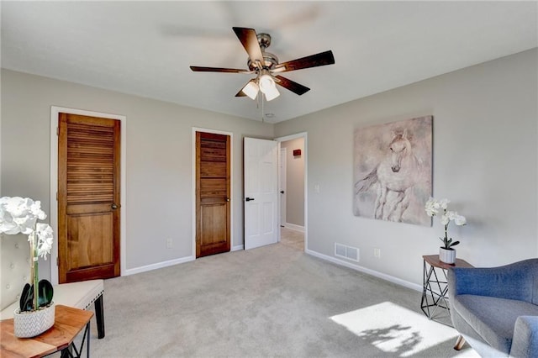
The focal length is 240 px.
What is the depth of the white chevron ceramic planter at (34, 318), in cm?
114.6
